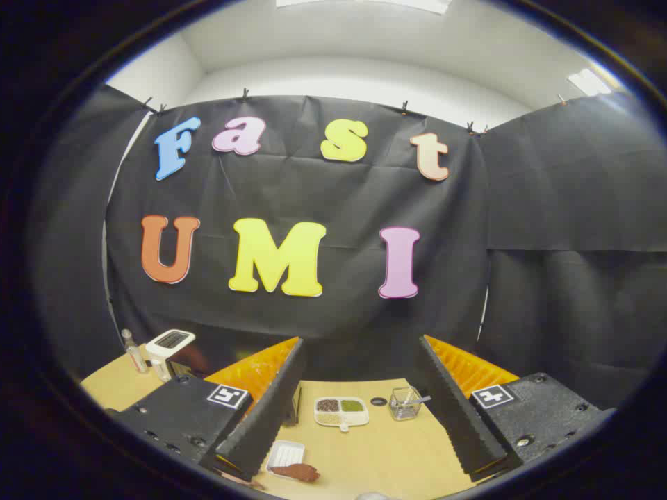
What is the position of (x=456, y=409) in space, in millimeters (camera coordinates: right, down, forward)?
(47, 76, 57)

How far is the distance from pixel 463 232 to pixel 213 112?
1.420 meters

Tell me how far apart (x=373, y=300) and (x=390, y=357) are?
0.986 ft

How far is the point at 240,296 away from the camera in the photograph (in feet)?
2.580

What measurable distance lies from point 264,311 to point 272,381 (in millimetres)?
758

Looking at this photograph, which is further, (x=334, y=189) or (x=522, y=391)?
(x=334, y=189)

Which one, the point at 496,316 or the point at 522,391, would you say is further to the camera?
the point at 496,316

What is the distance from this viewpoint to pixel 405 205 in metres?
0.851

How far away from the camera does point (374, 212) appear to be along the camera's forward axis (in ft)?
2.794

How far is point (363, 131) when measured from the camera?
86.5cm

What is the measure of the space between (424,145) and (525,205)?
543 millimetres

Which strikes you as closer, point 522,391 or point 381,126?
point 522,391

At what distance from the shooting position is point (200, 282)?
76.7cm

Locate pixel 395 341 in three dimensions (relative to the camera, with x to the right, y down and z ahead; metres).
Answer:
(0.240, 0.424, 0.807)

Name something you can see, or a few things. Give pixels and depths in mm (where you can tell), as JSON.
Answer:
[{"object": "dark screen", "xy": [169, 342]}, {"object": "white divided dish", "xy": [341, 411], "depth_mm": 501}, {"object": "small clear glass cup", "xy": [405, 404]}, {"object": "white tray", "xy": [285, 455]}, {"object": "bench", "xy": [392, 458]}, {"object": "slim bottle", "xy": [134, 351]}]

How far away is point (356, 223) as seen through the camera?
0.851 metres

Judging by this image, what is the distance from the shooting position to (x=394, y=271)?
31.81 inches

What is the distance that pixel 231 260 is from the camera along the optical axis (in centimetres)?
80.4
